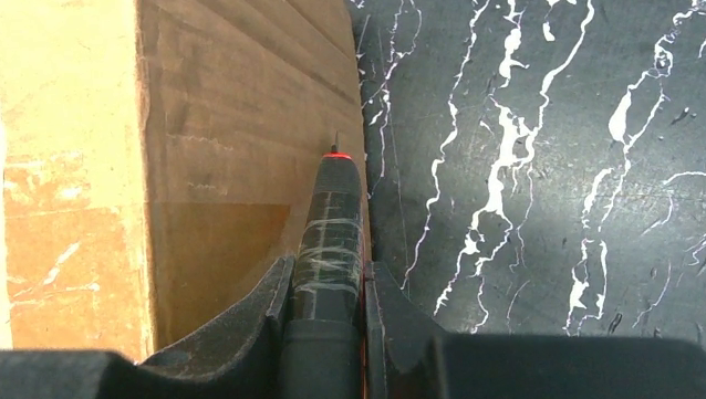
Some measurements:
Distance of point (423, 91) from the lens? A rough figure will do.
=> ~30 centimetres.
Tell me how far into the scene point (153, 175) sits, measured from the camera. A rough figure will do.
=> ~11 centimetres.
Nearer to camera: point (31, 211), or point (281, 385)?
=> Point (281, 385).
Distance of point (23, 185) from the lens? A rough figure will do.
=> ~12 centimetres.
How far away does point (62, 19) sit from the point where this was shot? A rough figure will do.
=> ~11 centimetres.
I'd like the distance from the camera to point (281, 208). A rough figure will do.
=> ~17 centimetres.
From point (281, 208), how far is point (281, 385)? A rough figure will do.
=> ~8 centimetres.
